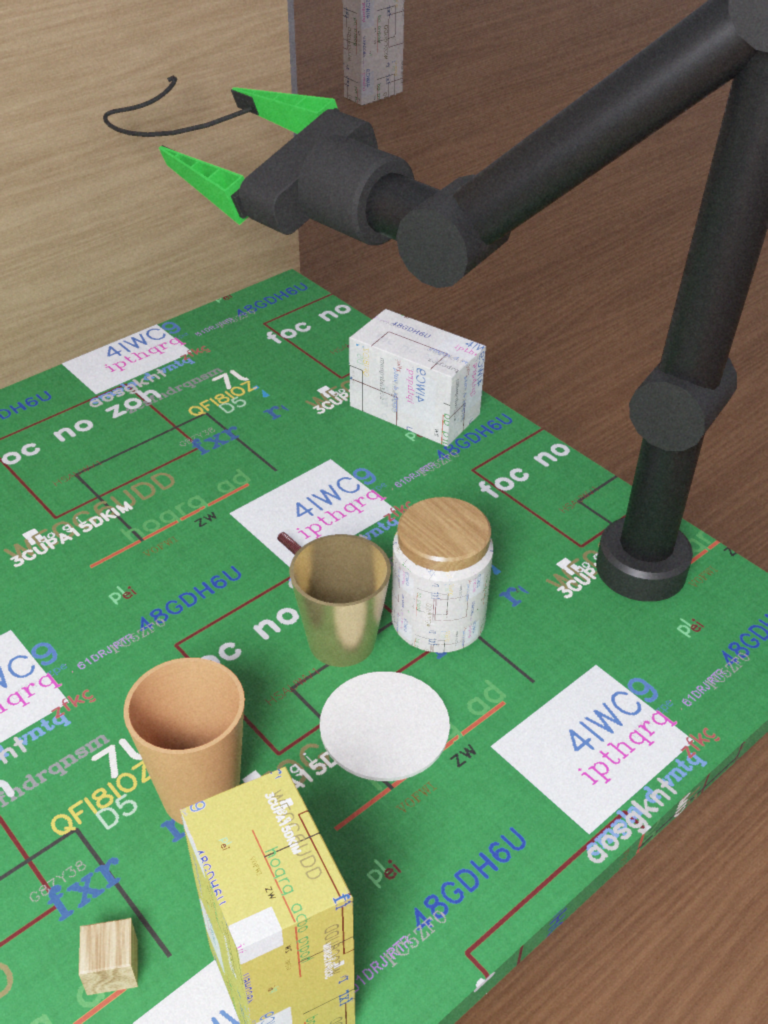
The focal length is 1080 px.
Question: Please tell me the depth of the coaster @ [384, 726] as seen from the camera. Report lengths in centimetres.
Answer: 81.6 cm

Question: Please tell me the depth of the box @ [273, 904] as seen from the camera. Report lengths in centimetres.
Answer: 54.3 cm

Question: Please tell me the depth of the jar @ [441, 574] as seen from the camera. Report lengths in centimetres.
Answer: 81.2 cm

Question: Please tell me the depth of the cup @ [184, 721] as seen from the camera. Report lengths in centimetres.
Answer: 76.4 cm

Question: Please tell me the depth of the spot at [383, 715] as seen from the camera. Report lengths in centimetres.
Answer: 82.3 cm

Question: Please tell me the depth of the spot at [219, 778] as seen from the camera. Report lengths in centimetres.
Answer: 71.8 cm

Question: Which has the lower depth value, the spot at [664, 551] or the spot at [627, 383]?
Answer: the spot at [664, 551]

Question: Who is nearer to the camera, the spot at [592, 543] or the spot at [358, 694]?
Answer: the spot at [358, 694]

